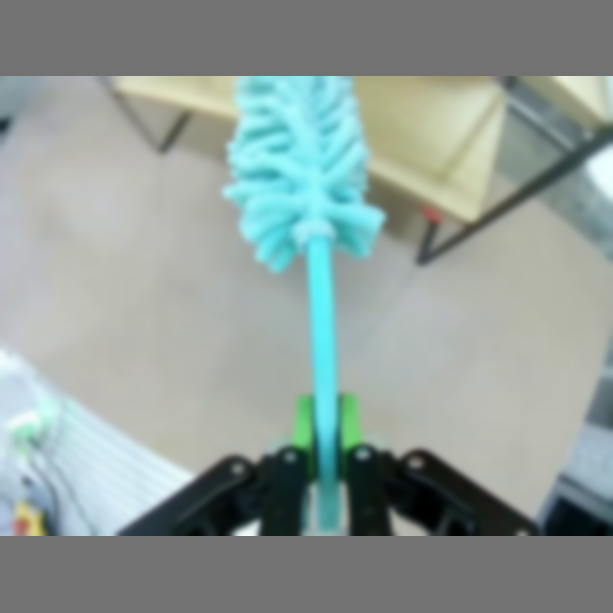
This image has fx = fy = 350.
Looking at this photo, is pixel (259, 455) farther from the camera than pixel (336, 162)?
yes

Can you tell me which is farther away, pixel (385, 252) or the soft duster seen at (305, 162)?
pixel (385, 252)

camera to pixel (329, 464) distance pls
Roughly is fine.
~5 inches

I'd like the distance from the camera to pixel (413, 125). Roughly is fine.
~11 inches

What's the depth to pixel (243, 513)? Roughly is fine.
~4 inches

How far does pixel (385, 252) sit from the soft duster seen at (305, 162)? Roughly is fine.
~13 inches

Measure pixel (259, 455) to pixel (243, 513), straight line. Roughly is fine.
~14 inches

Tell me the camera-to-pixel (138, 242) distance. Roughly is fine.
~17 inches

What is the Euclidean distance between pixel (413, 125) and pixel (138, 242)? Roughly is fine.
~15 inches

